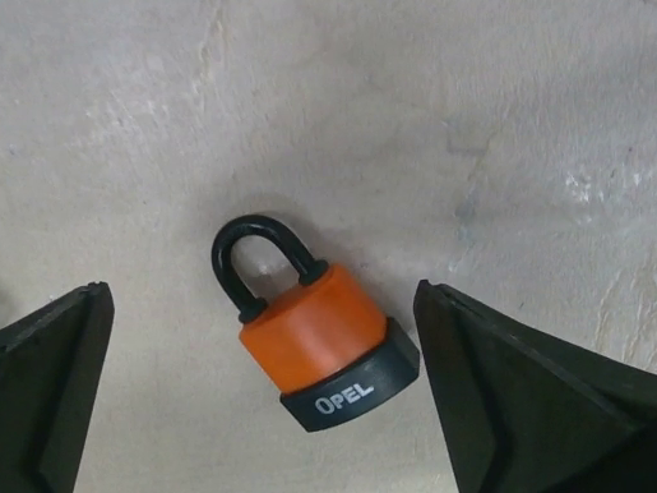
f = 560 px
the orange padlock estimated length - 7 centimeters
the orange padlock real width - 4 centimeters
